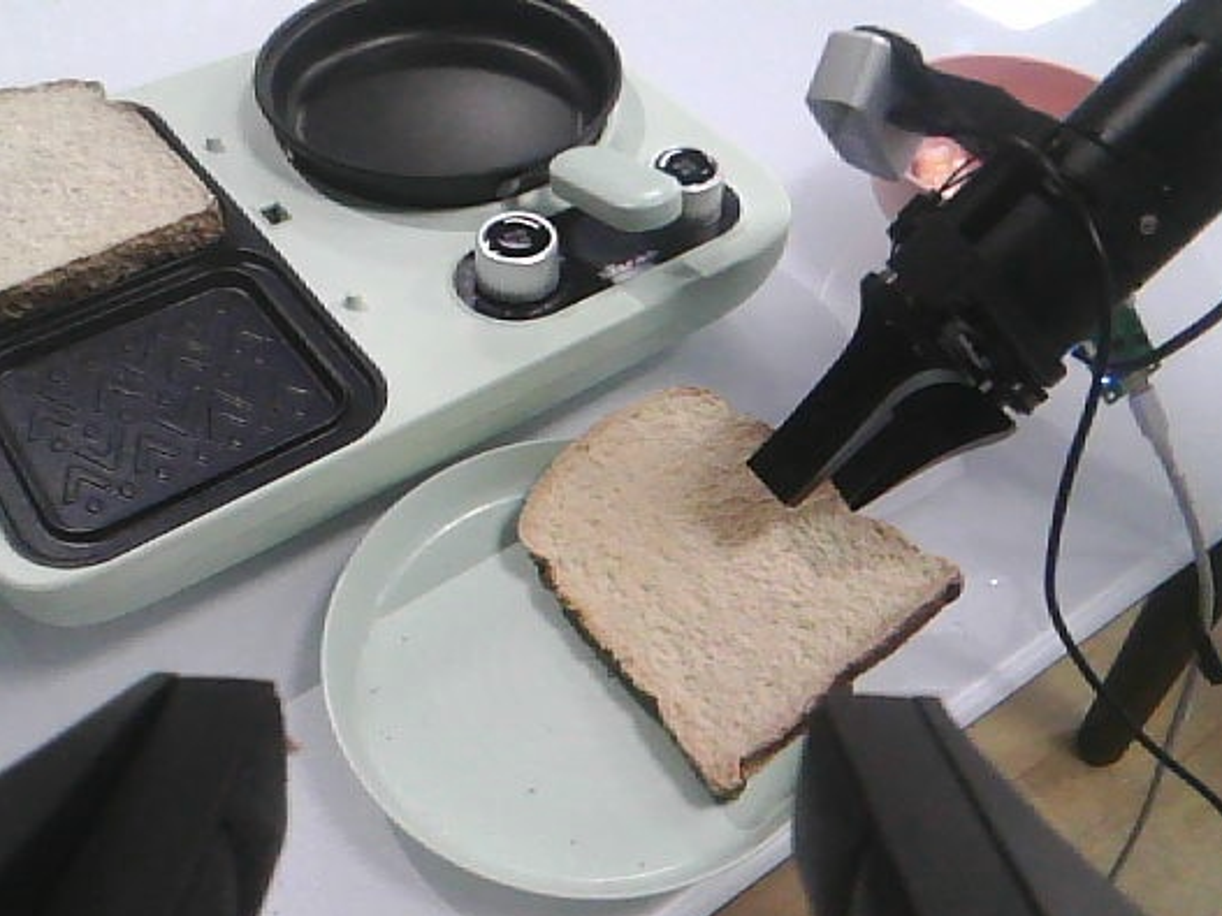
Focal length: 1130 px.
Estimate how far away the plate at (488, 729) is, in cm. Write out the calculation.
Actual size ≈ 16.9 cm
Edge pixels: (387, 513), (673, 890)
Size in pixels = √((673 - 387)² + (890 - 513)²) = 473 px
Depth = focal length · actual size / size in pixels = 1130 · 16.9 / 473 = 40.4 cm
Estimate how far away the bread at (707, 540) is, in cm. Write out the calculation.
Actual size ≈ 13.1 cm
Edge pixels: (601, 423), (836, 683)
Size in pixels = √((836 - 601)² + (683 - 423)²) = 350 px
Depth = focal length · actual size / size in pixels = 1130 · 13.1 / 350 = 42.3 cm
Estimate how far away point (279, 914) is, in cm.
35.3
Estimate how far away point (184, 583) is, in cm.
39.5
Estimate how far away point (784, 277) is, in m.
0.548
